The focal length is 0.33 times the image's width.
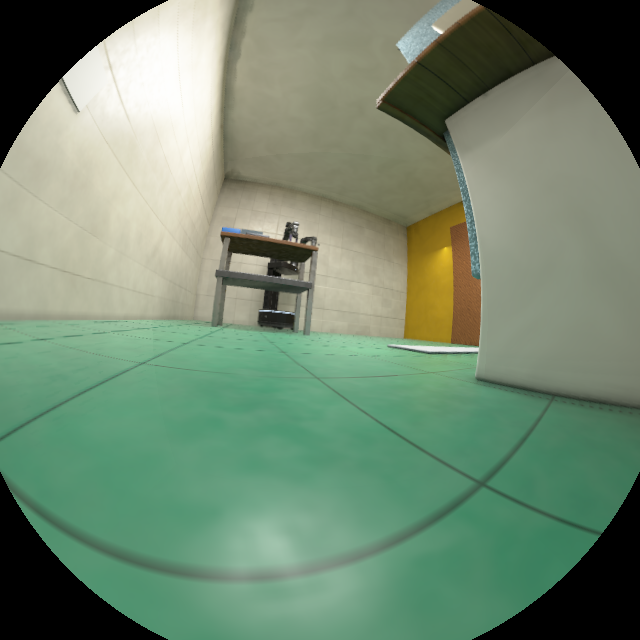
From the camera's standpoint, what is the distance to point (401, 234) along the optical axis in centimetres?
440.5

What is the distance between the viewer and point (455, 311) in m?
3.043

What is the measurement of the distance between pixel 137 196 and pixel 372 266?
155.85 inches

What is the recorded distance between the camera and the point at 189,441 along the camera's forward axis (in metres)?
0.111

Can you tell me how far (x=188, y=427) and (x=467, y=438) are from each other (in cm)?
23.4

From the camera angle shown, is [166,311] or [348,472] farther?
[166,311]

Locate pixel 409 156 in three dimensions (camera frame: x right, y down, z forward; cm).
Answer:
(129.2, -236.0, 225.5)

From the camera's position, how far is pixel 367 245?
406.8cm

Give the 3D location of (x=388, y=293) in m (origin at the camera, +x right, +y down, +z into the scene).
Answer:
(1.417, -0.548, 4.239)

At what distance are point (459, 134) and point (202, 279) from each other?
3.514 meters

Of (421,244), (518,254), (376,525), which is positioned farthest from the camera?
(421,244)

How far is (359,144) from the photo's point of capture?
2.221 m

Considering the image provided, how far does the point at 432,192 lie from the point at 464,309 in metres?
2.127

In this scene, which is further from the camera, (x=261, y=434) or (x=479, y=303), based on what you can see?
(x=479, y=303)

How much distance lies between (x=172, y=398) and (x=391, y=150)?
3412 mm

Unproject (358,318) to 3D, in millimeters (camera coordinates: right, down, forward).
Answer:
(727, -28, 3986)

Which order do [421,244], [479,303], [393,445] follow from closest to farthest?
[393,445]
[479,303]
[421,244]

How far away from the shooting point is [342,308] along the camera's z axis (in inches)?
152.28

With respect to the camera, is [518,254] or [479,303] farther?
[479,303]

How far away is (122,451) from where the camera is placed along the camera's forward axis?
7.1 centimetres

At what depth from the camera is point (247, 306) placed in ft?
10.785

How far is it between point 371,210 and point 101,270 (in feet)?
14.869

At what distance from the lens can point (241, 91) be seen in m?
1.289
